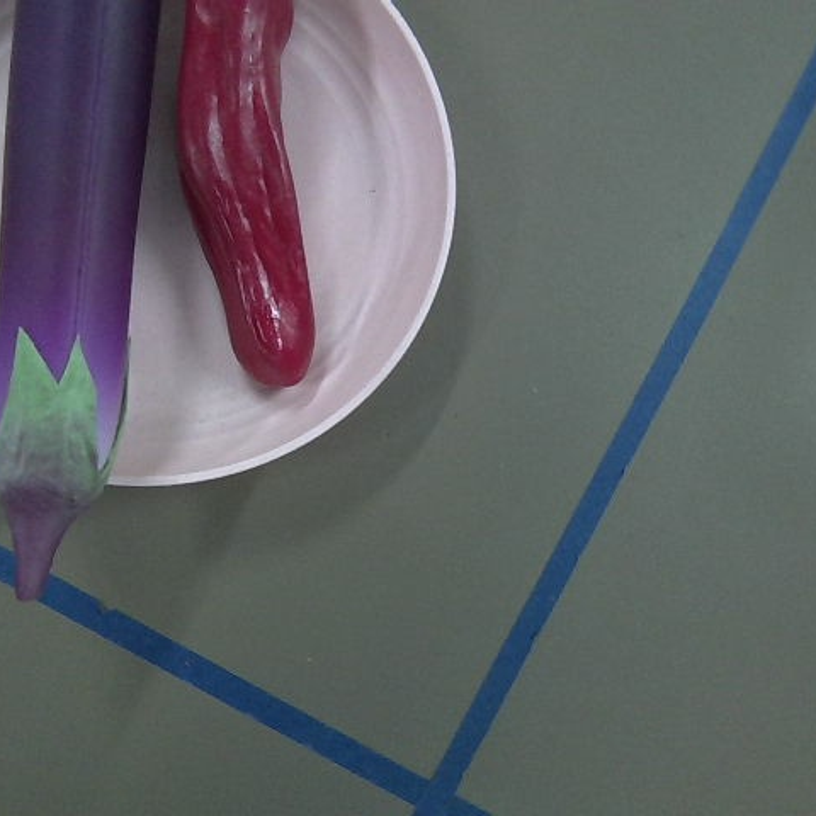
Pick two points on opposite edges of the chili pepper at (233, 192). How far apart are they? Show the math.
Physical size ≈ 3.4 cm
Edges: (185, 196), (294, 189)
Size in pixels = √((294 − 185)² + (196 − 189)²) = 109 px
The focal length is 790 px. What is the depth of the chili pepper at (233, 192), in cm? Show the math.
Distance = focal length × physical size ÷ size in pixels = 790 × 3.4 ÷ 109 = 24.6 cm
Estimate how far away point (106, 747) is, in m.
0.268
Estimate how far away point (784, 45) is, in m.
0.312
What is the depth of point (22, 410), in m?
0.209
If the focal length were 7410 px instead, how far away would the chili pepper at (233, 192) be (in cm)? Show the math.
Distance = focal length × physical size ÷ size in pixels = 7410 × 3.4 ÷ 109 = 231.1 cm
